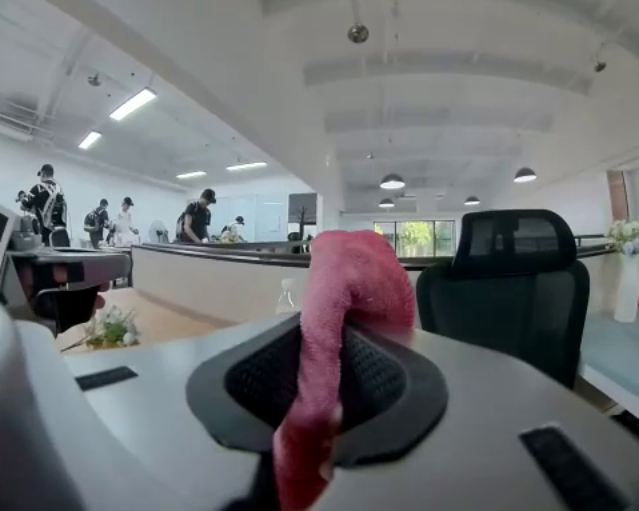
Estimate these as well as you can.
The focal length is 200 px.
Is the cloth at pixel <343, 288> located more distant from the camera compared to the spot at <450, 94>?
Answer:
No.
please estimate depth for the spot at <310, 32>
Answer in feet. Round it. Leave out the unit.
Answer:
5
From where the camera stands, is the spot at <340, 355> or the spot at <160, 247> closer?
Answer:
spot at <340, 355>
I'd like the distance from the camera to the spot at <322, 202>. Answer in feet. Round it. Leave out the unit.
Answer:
17
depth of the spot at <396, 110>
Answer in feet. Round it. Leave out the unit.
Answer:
10
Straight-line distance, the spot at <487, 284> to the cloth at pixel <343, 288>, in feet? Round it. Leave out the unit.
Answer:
2
